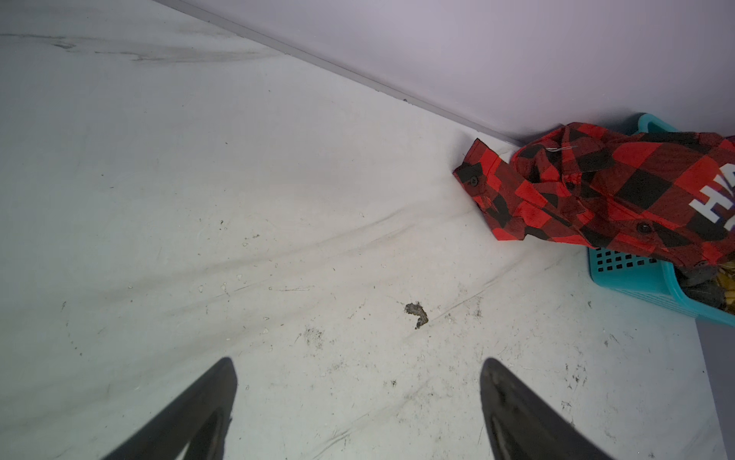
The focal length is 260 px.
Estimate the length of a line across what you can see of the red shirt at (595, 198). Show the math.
Real size ≈ 18.3 cm
Edge pixels: (592, 247), (601, 127)
Size in pixels = √((601 - 592)² + (247 - 127)²) = 120 px
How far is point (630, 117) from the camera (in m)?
0.389
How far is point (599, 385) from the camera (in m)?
0.364
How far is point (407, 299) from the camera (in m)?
0.301
